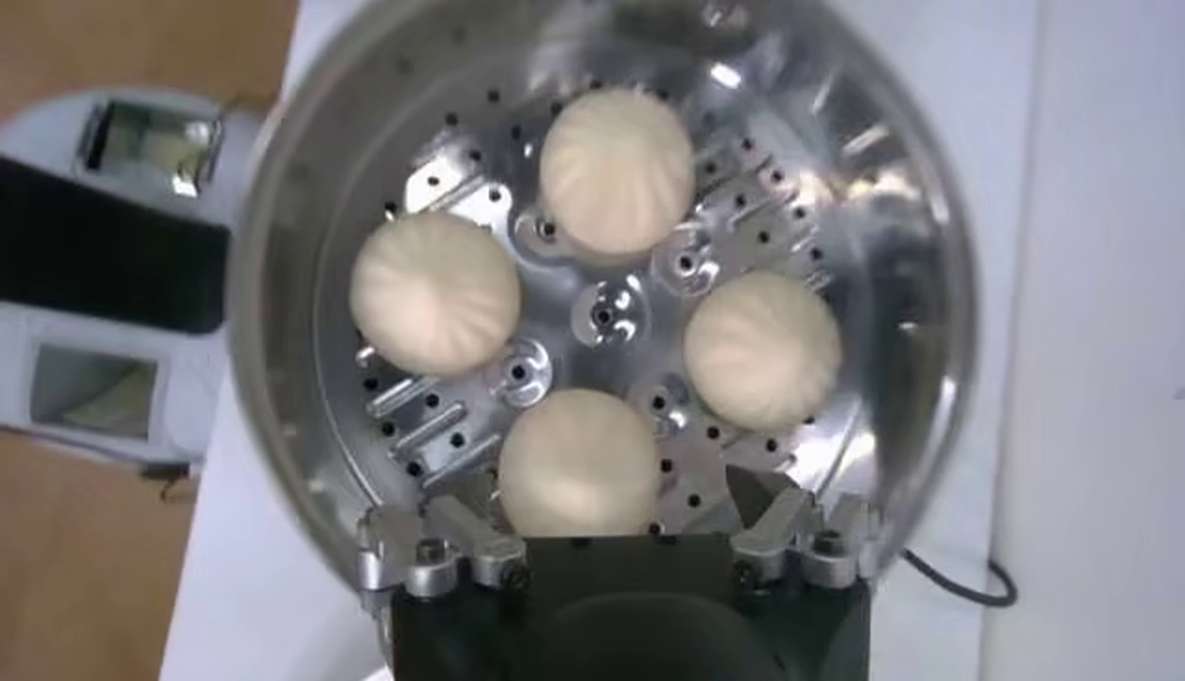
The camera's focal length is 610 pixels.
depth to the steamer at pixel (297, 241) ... 26.3 cm.
